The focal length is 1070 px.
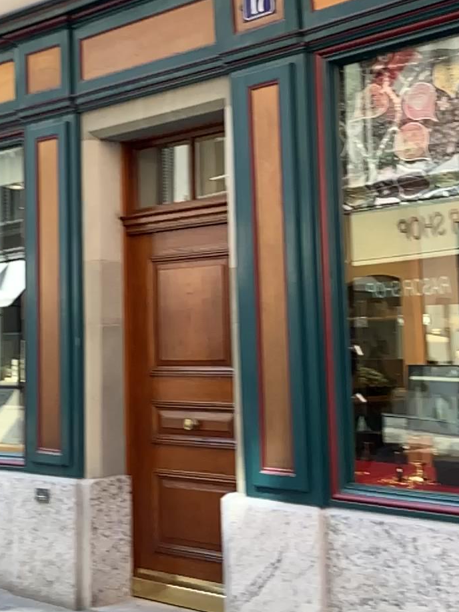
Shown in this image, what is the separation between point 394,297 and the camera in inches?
195

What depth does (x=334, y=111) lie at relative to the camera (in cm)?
496

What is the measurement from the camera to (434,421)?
4.93 m

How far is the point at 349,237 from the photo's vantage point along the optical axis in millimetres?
4991

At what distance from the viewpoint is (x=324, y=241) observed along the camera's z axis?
195 inches

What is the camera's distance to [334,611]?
4828mm

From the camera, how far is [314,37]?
489cm
